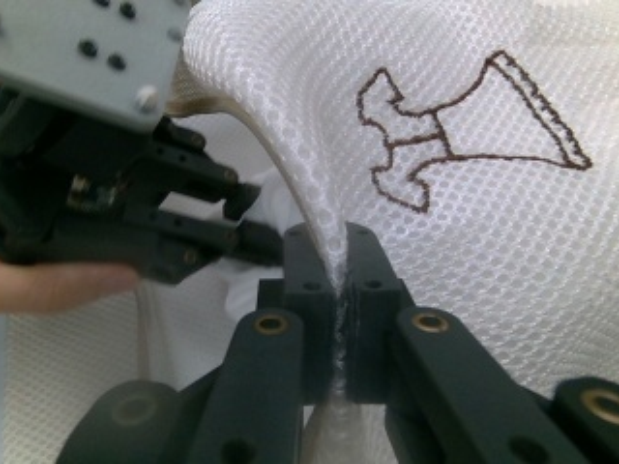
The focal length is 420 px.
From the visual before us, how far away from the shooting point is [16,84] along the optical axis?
0.102 m

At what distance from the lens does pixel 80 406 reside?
20.0cm

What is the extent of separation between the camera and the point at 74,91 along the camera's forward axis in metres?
0.109

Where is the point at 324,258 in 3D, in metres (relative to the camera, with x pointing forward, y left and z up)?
(0.093, -0.003, -0.006)

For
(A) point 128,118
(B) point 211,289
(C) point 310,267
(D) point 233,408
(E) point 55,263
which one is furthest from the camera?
(B) point 211,289

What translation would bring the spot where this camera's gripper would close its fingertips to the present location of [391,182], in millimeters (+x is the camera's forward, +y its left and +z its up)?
(54, -29, 26)

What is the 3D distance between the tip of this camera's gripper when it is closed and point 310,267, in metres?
0.025

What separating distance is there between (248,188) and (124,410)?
0.499 feet

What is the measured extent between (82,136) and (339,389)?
106 mm

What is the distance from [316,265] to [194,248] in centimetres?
9.7

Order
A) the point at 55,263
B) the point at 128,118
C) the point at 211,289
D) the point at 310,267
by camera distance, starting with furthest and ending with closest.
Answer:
the point at 211,289 > the point at 55,263 > the point at 128,118 > the point at 310,267

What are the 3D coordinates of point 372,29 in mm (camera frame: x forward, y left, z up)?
(178, -26, 85)

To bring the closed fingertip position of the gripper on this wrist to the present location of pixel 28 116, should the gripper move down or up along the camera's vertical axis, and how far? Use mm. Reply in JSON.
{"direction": "up", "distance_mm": 39}

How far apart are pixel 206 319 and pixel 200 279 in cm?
2.3

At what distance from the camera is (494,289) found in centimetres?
14.9

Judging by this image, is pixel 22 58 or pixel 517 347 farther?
pixel 517 347

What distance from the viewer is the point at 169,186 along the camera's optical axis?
7.35 inches

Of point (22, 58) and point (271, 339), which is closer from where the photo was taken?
point (271, 339)

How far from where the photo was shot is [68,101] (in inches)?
4.31

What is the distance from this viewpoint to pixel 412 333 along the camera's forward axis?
7.0 cm

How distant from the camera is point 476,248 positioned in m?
0.153

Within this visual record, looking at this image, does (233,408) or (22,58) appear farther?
(22,58)

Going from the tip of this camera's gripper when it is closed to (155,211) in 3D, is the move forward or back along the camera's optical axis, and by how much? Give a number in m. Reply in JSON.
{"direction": "forward", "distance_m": 0.051}

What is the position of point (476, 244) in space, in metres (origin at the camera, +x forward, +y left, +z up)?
(0.154, -0.060, -0.005)

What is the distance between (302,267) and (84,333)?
0.181m

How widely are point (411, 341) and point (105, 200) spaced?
0.126m

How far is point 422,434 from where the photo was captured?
0.069 meters
